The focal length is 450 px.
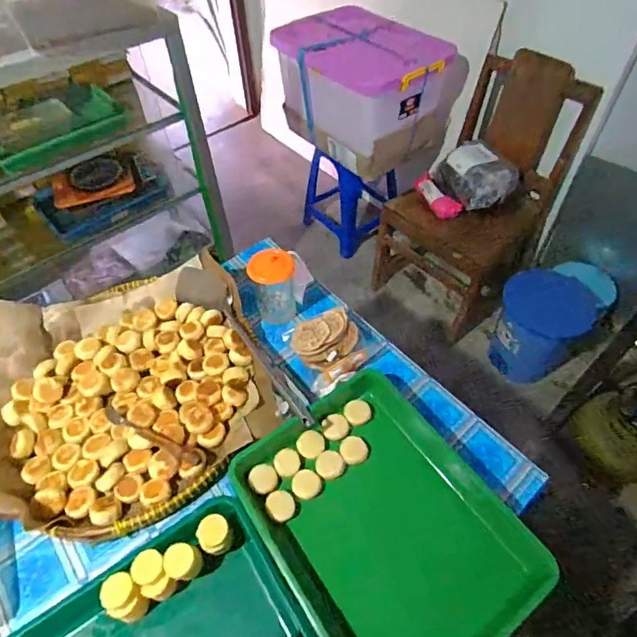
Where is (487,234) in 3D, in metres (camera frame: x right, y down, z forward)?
(0.581, -0.288, 1.506)

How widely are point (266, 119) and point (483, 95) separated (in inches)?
54.79

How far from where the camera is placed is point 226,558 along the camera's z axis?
1.943 ft

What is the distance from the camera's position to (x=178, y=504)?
0.62m

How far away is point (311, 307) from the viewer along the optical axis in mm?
851

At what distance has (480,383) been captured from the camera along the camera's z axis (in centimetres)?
167.5

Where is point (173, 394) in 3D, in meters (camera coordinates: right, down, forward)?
(-0.233, 0.121, 0.728)

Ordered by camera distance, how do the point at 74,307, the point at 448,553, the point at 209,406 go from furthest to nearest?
the point at 74,307 → the point at 209,406 → the point at 448,553

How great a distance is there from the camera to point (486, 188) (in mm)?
1311

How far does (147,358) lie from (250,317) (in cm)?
19.4

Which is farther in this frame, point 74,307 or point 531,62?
point 531,62

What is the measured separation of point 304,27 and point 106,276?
1.03 meters

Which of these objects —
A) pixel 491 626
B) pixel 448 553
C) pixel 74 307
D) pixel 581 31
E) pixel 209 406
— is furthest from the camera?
pixel 581 31

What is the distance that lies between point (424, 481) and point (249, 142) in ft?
7.49

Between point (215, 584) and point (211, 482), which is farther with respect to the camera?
point (211, 482)

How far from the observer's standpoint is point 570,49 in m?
1.31

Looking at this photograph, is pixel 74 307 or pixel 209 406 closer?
pixel 209 406

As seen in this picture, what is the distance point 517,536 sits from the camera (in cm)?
55.2

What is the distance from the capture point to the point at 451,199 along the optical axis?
1381mm

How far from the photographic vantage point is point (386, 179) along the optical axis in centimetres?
171.3

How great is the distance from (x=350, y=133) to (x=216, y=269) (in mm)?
977

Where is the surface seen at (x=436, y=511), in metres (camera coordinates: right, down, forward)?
(0.165, 0.269, 0.628)

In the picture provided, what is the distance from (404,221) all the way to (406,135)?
1.029 feet
